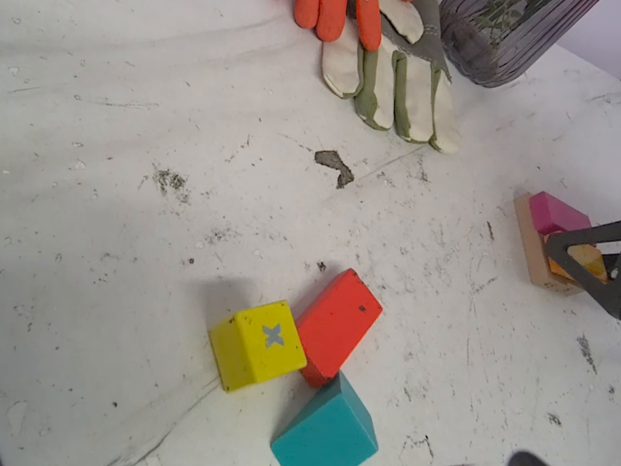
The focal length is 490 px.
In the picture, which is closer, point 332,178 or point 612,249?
point 332,178

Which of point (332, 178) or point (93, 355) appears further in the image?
point (332, 178)

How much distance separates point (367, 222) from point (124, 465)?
0.20 metres

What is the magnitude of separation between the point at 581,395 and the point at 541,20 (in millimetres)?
293

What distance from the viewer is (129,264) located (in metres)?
0.23

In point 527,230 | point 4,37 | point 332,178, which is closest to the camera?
point 4,37

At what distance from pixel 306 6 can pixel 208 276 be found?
216 millimetres

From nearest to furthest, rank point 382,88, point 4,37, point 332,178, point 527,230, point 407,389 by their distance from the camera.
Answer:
point 4,37 < point 407,389 < point 332,178 < point 382,88 < point 527,230

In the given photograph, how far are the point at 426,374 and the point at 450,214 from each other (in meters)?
0.13

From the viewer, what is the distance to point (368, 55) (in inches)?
15.40

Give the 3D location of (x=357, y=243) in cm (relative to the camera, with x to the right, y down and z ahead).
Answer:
(2.8, 0.5, 32.0)

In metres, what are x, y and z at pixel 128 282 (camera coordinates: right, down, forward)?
(-0.085, 0.021, 0.223)

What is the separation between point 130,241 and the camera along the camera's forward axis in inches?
9.09

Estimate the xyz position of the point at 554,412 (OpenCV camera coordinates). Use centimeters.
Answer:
(16.7, 11.5, 37.1)

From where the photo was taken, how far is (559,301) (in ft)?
1.42

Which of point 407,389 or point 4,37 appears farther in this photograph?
point 407,389

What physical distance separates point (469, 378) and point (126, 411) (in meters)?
0.22

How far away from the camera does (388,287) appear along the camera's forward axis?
1.053 feet

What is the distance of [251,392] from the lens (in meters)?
0.24

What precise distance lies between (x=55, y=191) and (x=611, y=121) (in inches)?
27.30

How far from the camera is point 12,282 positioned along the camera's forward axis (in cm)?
19.4

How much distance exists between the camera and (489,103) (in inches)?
19.75

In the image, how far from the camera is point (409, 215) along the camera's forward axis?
361mm
